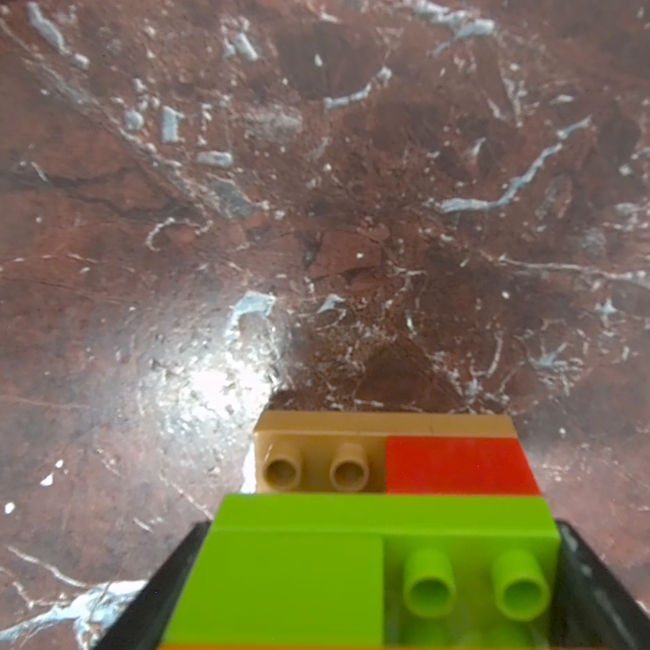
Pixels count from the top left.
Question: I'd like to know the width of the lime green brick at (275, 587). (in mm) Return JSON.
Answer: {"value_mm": 17}

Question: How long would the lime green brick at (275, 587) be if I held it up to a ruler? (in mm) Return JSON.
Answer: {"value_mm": 32}

